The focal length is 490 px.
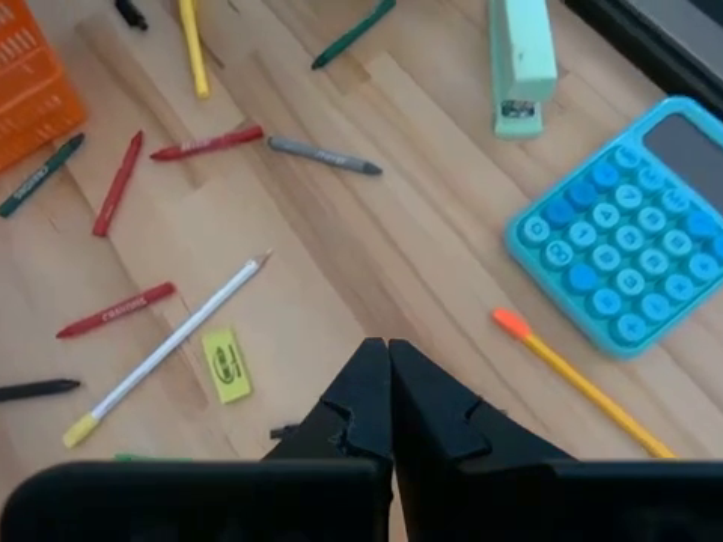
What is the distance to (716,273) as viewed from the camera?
11.60 inches

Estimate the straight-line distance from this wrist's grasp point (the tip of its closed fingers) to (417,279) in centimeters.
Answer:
22.4

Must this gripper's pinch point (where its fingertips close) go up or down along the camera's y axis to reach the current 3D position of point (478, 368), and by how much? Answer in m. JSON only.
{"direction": "down", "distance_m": 0.042}

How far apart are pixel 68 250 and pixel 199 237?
0.101 meters

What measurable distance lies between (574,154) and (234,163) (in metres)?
0.246

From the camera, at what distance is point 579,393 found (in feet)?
0.999

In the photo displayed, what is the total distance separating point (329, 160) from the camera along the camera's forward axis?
354mm

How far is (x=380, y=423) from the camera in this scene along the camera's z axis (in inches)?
2.66

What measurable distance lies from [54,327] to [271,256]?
16.2cm

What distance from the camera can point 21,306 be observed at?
0.341 metres

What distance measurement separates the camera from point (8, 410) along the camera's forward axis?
321 millimetres

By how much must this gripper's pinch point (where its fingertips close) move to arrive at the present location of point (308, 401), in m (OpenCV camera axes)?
(-0.041, 0.064, 0.203)

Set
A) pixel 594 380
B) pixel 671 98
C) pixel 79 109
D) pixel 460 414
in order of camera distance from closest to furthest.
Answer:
pixel 460 414 < pixel 594 380 < pixel 671 98 < pixel 79 109

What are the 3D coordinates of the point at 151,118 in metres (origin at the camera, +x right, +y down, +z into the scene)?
(-0.166, -0.121, 0.378)

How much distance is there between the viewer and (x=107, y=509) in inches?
1.36

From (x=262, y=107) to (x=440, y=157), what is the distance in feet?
0.466

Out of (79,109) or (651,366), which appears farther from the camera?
(79,109)

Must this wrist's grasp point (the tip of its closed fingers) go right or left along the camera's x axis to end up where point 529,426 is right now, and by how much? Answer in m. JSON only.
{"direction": "right", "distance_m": 0.096}

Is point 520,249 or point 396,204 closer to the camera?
point 520,249

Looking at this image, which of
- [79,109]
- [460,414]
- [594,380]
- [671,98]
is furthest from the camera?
[79,109]

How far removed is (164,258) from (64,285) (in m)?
0.077

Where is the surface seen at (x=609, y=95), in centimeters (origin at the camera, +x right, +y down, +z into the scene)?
(18.0, -12.8, 36.1)

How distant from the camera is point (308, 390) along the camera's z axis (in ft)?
1.030

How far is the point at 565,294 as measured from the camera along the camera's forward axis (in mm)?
303

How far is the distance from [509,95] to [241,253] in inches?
8.29

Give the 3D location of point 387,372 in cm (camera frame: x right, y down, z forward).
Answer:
(0.5, 1.8, 8.6)

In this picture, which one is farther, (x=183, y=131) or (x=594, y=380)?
(x=183, y=131)
